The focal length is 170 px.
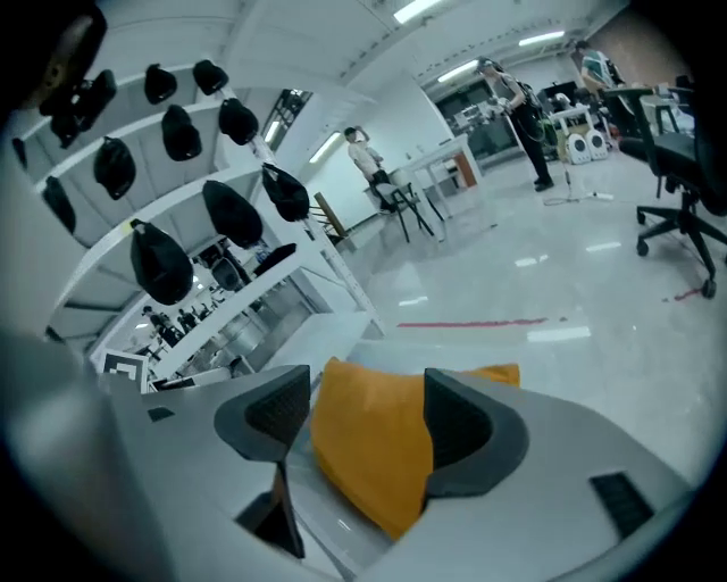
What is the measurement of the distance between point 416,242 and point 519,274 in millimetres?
1286

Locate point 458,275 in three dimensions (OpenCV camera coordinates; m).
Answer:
(0.600, -0.069, 1.016)

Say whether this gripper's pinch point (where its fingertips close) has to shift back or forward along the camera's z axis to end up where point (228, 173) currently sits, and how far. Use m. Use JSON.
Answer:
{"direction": "forward", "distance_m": 0.346}

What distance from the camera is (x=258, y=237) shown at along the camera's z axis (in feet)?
1.684

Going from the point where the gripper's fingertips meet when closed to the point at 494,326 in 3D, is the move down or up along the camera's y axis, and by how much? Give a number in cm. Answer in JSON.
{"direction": "down", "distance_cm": 11.5}

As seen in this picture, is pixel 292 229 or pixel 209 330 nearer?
pixel 209 330

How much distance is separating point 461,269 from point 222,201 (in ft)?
4.088

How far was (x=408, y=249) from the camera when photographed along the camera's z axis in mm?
1869

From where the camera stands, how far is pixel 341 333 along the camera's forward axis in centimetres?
84.4

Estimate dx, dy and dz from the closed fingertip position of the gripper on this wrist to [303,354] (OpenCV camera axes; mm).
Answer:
(-318, 311, 754)

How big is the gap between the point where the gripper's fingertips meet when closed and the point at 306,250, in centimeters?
63.6

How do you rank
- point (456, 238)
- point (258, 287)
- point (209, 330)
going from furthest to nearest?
1. point (456, 238)
2. point (258, 287)
3. point (209, 330)

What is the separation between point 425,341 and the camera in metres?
0.760

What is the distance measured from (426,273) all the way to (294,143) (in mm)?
4496

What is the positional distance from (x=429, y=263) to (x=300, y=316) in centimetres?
110.4

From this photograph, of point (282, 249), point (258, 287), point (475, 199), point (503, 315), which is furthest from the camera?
point (475, 199)

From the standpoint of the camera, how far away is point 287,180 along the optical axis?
0.584 meters

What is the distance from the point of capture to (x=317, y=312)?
1.290 metres

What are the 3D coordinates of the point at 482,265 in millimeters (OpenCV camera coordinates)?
(742, -132, 955)

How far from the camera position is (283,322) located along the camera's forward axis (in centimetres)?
112.4

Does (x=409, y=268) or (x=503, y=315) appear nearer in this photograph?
(x=503, y=315)

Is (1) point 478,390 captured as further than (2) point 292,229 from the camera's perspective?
No

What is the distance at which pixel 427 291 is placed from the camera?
3.502 ft

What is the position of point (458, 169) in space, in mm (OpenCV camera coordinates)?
(1874, -2324, 2792)

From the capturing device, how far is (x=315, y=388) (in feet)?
1.729

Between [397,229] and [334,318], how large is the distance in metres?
1.827

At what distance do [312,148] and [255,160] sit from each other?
4488 mm
